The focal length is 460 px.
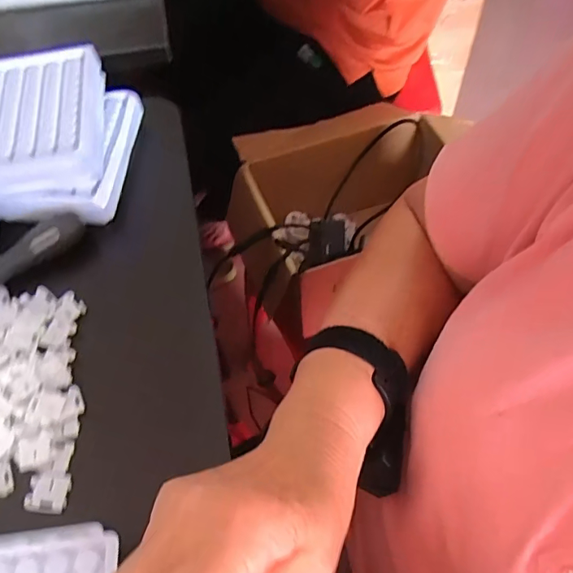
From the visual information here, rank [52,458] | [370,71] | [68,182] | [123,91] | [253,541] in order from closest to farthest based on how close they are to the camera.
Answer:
[253,541]
[52,458]
[68,182]
[123,91]
[370,71]

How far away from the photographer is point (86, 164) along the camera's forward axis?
1.182 ft

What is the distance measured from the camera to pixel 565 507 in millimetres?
168

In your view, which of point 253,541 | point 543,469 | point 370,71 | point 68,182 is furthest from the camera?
point 370,71

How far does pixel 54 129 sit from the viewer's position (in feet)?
1.232

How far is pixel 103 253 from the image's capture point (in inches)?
15.22

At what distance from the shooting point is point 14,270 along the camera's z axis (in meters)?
0.350

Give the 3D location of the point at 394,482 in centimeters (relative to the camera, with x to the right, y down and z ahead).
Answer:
(7.0, 12.7, 26.9)

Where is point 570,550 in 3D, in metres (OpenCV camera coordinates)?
(0.117, 0.108, 0.162)

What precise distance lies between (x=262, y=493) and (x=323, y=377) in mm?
96

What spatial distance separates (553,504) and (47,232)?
358 mm

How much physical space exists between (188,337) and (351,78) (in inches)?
23.20

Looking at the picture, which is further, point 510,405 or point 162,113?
point 162,113

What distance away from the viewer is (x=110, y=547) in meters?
0.217

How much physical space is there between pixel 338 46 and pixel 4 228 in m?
0.568

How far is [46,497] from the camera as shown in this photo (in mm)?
251

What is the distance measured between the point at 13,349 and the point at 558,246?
0.323 m

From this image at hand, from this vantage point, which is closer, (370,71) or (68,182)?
(68,182)

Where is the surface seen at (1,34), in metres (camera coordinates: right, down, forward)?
(-0.313, -0.262, 0.601)

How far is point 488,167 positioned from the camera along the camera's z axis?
27.2cm

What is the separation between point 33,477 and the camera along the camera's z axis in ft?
0.849

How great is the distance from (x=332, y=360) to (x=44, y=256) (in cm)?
23.5
